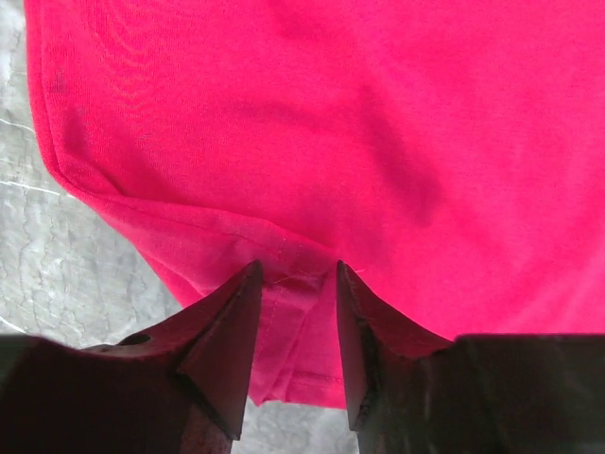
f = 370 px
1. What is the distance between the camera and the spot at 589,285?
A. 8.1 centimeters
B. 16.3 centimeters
B.
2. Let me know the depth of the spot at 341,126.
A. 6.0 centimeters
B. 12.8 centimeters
B.
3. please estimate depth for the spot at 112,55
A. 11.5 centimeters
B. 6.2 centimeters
A.
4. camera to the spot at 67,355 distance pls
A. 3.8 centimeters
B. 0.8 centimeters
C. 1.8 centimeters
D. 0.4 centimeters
A.
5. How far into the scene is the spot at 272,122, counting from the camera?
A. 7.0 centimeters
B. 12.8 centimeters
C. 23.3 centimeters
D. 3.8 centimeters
B.
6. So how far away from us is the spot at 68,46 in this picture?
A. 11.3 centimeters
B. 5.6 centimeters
A.
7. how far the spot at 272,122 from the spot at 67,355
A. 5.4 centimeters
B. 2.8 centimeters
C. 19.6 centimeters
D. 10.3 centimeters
D.
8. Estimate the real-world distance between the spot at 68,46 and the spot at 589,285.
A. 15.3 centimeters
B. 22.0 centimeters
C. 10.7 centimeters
B.
